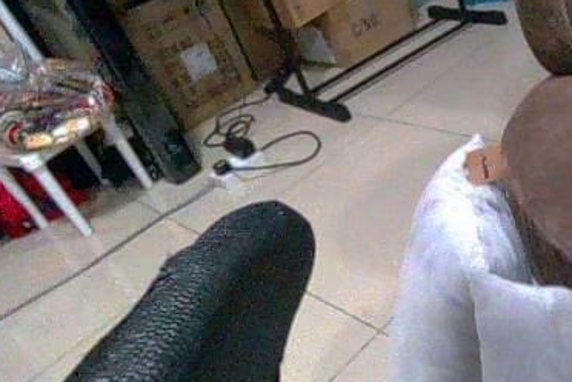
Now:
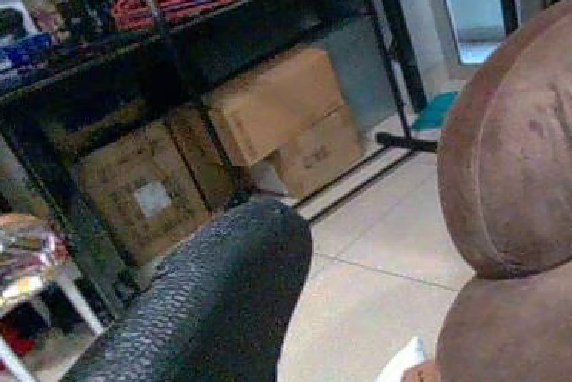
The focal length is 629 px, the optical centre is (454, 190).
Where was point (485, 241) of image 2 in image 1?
[561, 22]
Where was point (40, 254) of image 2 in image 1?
[88, 97]
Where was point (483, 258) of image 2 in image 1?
[558, 45]
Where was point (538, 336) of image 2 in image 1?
out of view
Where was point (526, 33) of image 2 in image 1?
out of view
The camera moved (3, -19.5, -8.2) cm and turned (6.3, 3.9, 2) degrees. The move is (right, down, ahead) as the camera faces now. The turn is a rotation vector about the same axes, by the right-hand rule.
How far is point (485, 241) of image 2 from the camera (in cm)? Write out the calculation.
Same point in image 1: (561, 22)
Lens distortion: small
Corrected for the turn = (561, 22) rotated by (-6.3, -3.9, -2) degrees = (511, 93)
Shift in y = 93 - 241 = -148 px
Pixels from centre = 93 - 190 = -97 px
Depth = (focal length × move down - pixels from centre × move ahead) / shift = (629 × (-19.5) - (-97) × (-8.2)) / (-148) = (-12265.5 - 795.4) / (-148) = -13060.9 / (-148) = 88.2 cm
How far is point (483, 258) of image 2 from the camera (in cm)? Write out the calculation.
Same point in image 1: (558, 45)
Lens distortion: small
Corrected for the turn = (558, 45) rotated by (-6.3, -3.9, -2) degrees = (509, 115)
Shift in y = 115 - 258 = -143 px
Pixels from centre = 115 - 190 = -75 px
Depth = (focal length × move down - pixels from centre × move ahead) / shift = (629 × (-19.5) - (-75) × (-8.2)) / (-143) = (-12265.5 - 615) / (-143) = -12880.5 / (-143) = 90.1 cm
